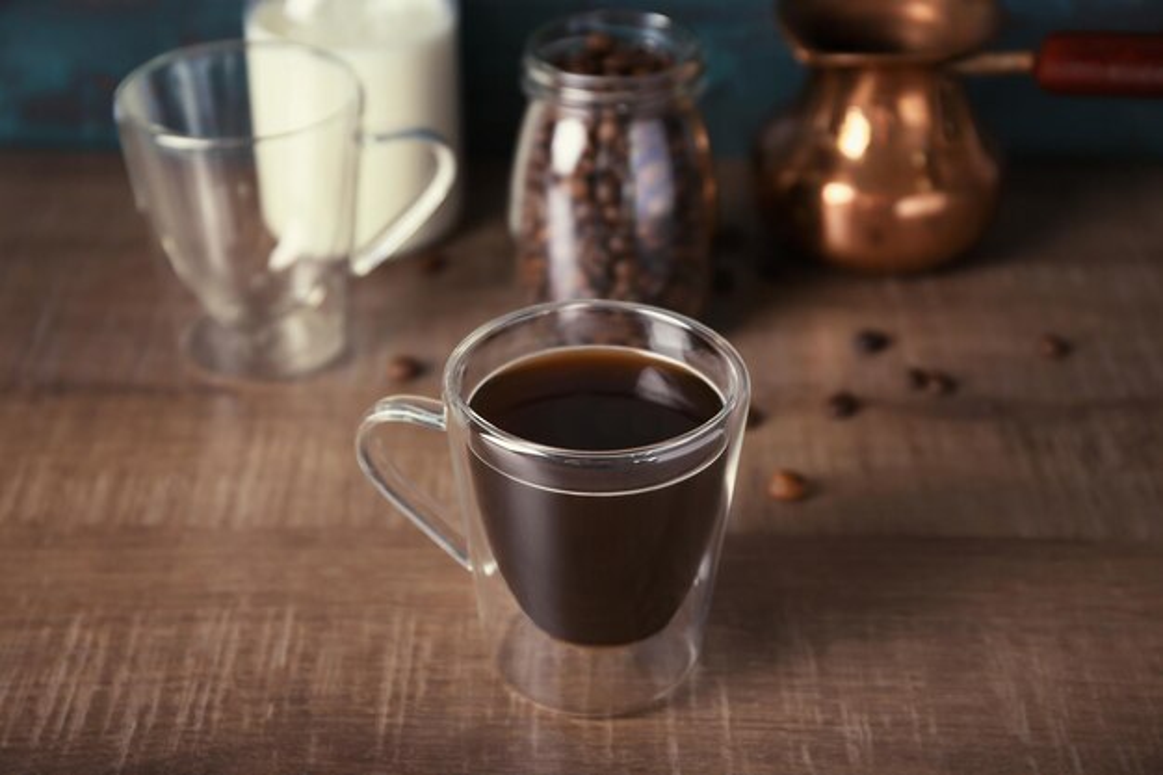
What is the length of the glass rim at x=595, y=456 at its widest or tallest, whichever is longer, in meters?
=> Approximately 0.083 m.
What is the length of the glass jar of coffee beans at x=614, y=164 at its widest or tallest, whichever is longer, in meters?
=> Approximately 0.098 m.
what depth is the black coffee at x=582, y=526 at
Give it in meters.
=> Approximately 0.673 m.
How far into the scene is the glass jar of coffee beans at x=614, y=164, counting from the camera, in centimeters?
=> Approximately 84.6 cm.
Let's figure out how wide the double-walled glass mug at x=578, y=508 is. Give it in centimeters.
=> Approximately 9.2 cm.
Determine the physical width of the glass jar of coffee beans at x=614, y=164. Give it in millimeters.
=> Approximately 67 mm.
